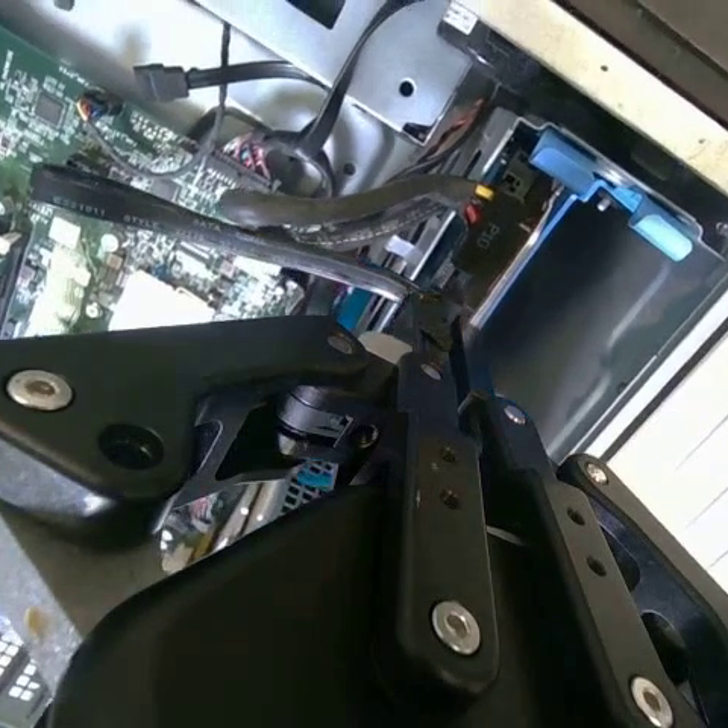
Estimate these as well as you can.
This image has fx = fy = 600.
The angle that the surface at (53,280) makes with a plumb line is 89°.
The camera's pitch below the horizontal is 62°.
